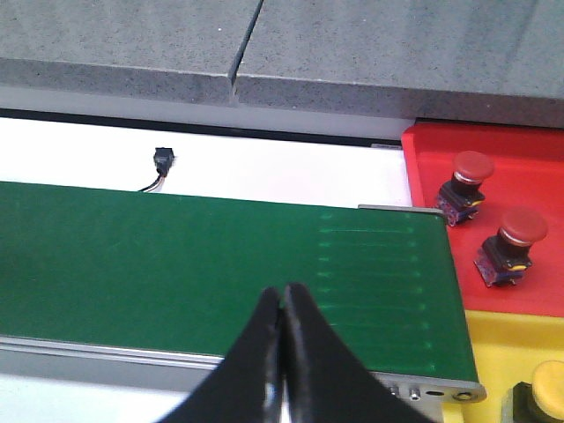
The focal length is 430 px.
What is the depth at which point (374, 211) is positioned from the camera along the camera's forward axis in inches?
15.29

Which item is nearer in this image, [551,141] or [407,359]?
[407,359]

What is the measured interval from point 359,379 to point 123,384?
0.33 m

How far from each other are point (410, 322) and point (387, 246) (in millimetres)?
68

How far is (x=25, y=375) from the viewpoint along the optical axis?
35.4cm

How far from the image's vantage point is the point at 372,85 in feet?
1.60

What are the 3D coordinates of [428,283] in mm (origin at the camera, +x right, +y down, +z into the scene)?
(116, 64, 340)

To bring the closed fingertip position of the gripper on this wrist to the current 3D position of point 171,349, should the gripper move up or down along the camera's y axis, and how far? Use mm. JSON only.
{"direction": "down", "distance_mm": 70}

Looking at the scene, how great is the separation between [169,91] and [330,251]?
29.3cm

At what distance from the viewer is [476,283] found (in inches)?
16.42

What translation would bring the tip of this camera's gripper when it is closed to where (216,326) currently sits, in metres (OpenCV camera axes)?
(-0.048, 0.058, 0.196)

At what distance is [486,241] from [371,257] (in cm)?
12.8

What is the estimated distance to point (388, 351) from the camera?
302 mm

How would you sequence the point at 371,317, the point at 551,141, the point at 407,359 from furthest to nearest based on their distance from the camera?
the point at 551,141
the point at 371,317
the point at 407,359

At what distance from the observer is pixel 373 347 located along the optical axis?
0.996 ft

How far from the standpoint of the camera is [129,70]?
507mm

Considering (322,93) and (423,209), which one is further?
(322,93)

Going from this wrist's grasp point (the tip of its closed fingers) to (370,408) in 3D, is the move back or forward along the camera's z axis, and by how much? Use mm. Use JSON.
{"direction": "back", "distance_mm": 55}

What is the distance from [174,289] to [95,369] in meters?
0.08

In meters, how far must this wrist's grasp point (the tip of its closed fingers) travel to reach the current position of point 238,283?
0.23

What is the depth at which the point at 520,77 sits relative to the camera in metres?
0.50

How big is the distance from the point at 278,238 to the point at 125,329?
136 millimetres

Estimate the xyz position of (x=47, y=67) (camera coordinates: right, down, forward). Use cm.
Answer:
(-27.5, -15.9, 51.9)

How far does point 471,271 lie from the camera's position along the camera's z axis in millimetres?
426

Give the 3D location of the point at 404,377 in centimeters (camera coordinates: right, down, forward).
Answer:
(8.3, 11.6, 28.9)

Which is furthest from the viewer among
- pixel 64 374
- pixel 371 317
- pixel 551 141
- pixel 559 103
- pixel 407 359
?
pixel 551 141

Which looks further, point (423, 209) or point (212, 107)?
point (212, 107)
